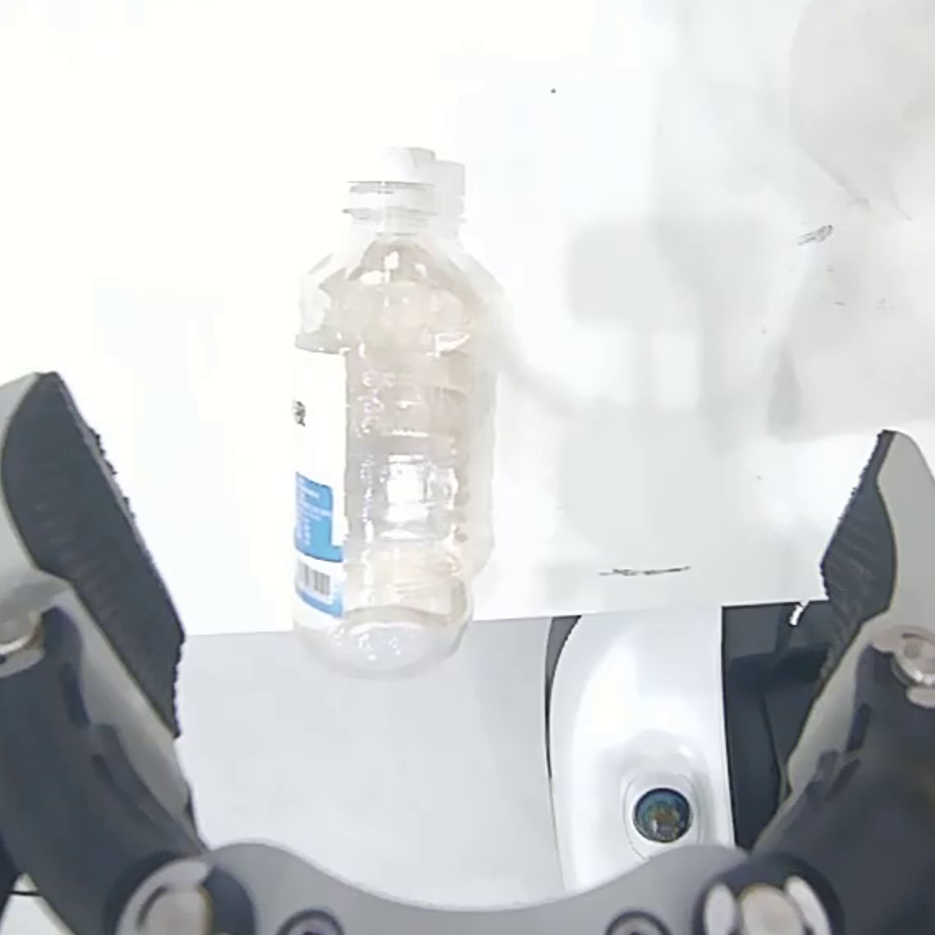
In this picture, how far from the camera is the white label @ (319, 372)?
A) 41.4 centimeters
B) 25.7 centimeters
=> B) 25.7 centimeters
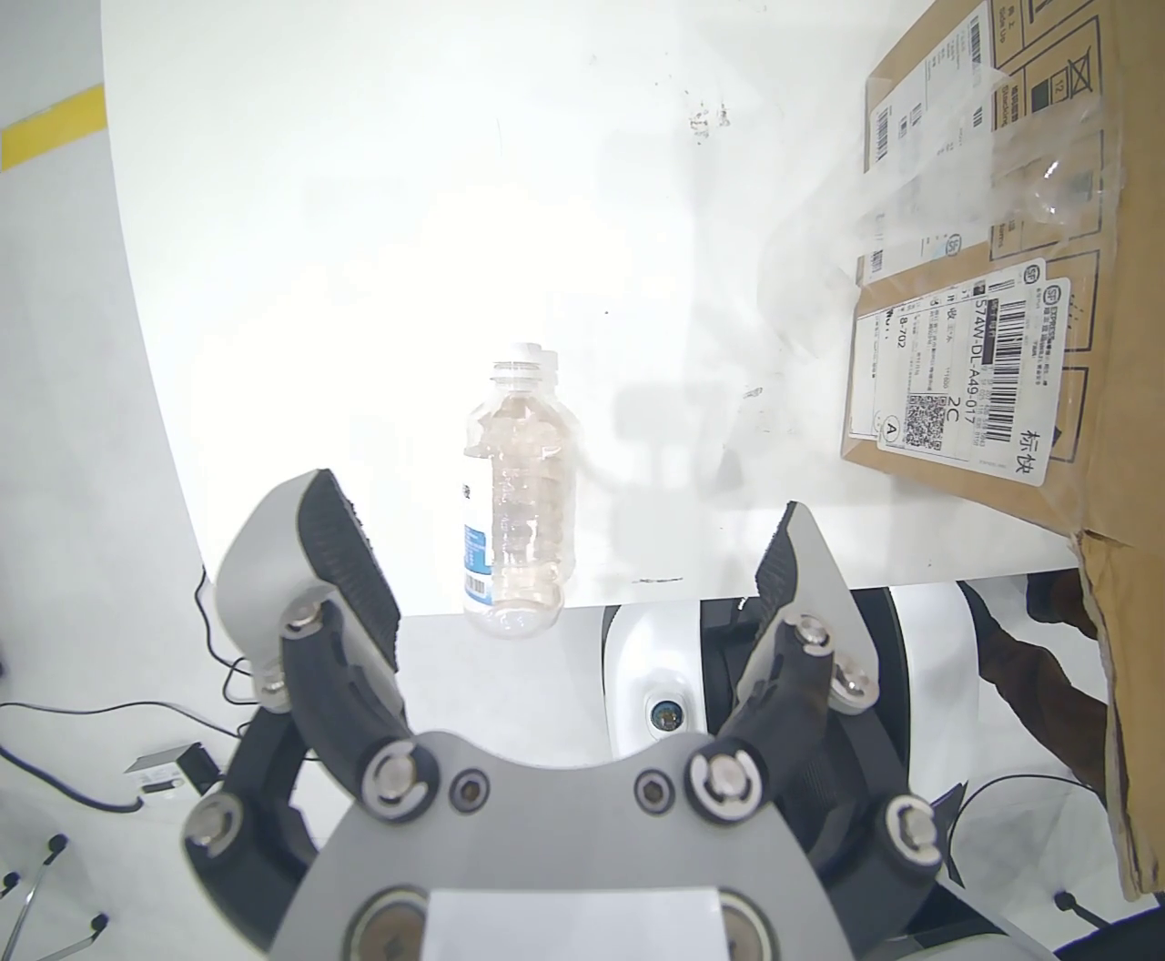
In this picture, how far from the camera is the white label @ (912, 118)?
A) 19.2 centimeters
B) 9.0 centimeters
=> A) 19.2 centimeters
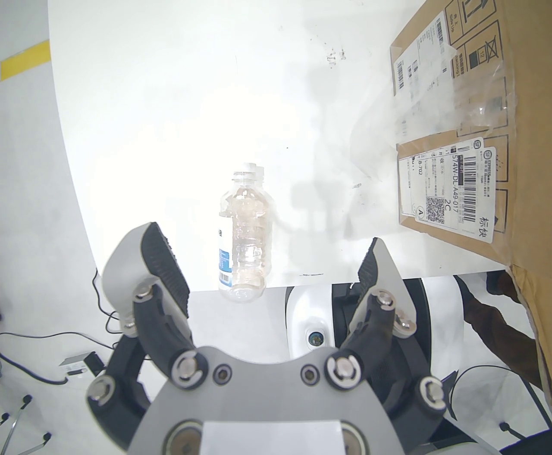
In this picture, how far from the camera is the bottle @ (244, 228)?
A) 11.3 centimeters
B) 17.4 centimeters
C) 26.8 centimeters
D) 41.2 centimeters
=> C) 26.8 centimeters
